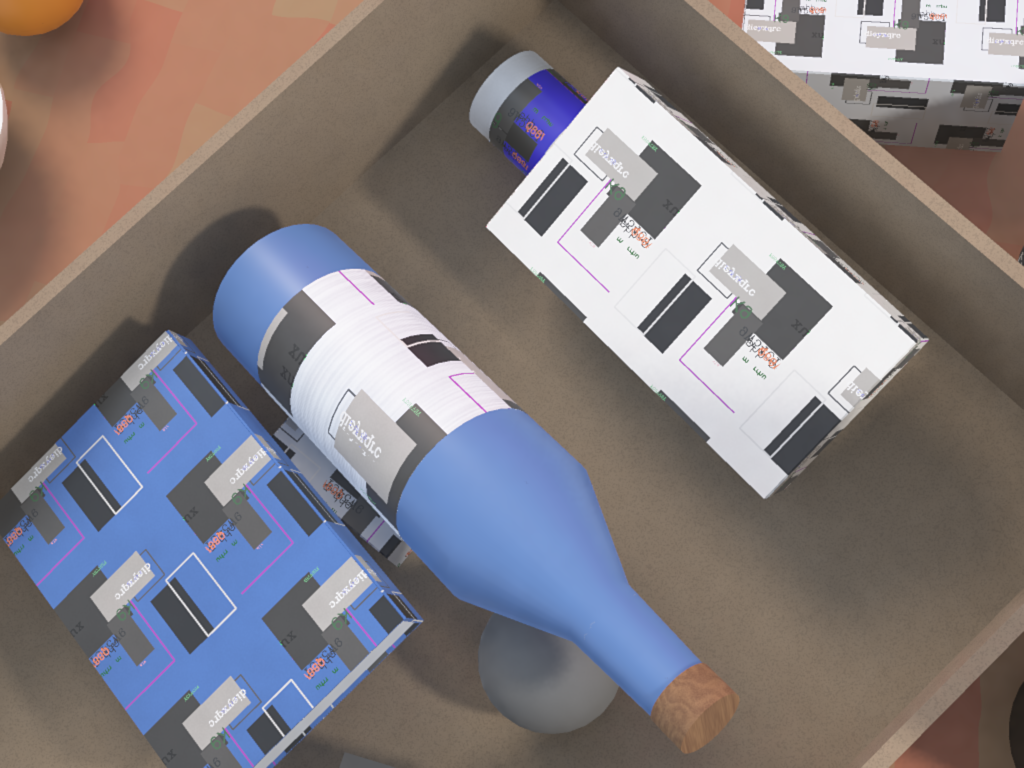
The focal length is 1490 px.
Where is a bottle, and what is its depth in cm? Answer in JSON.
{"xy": [453, 465], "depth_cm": 60.5}
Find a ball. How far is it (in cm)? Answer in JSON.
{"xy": [540, 678], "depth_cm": 65.1}
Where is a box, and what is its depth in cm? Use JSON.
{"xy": [704, 283], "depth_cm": 67.0}
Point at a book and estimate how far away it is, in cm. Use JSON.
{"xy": [201, 567], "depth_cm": 67.4}
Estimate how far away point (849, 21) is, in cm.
71.0
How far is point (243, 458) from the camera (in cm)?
67.9
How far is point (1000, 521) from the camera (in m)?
0.706
